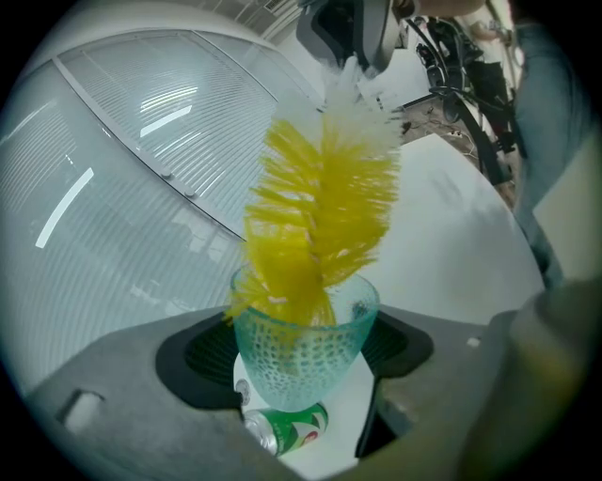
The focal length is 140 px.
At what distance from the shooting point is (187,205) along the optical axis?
0.365 m

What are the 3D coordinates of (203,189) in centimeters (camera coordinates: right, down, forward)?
(-33.6, -16.2, 41.4)

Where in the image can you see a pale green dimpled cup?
(303, 352)

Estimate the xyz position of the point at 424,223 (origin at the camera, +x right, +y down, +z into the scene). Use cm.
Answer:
(23.3, -2.6, 21.9)

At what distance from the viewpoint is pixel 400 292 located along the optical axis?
0.191 m

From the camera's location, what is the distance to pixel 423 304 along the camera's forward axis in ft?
0.499

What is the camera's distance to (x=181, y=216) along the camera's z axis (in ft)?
1.137

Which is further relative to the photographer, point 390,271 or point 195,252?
point 195,252

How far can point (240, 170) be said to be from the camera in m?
0.545

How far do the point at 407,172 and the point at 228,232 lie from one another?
1.894ft

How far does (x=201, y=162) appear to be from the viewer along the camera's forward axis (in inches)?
16.38

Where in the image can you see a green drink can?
(287,431)

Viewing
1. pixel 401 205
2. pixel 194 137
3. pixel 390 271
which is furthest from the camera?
pixel 194 137

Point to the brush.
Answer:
(315, 217)

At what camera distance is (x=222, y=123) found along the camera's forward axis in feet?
1.636

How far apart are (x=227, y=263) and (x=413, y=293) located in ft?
1.614

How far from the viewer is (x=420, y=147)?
0.989ft

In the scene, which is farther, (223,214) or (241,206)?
(241,206)

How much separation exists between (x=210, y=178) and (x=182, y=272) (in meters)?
0.336

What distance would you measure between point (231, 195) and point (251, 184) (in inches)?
4.70
